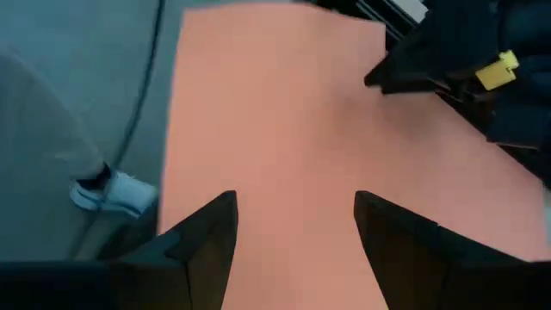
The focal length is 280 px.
The orange sheet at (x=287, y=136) within 30 cm of the fingers' ends?
yes
